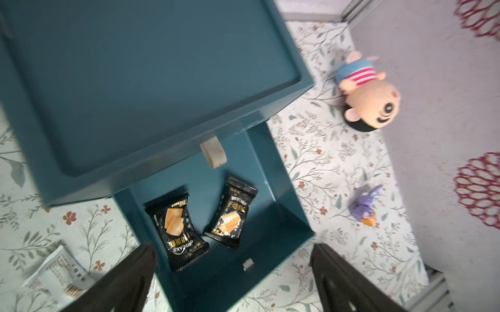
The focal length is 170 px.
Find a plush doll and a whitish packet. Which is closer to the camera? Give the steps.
Plush doll: at (372, 106), depth ≈ 37.6 cm
Whitish packet: at (61, 277), depth ≈ 22.8 cm
Comparison: 22.8 < 37.6
Closer: whitish packet
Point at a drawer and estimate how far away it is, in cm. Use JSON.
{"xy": [209, 286], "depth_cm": 22.6}
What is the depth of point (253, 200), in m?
0.271
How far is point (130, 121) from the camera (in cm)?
9.7
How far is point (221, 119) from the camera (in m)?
0.111
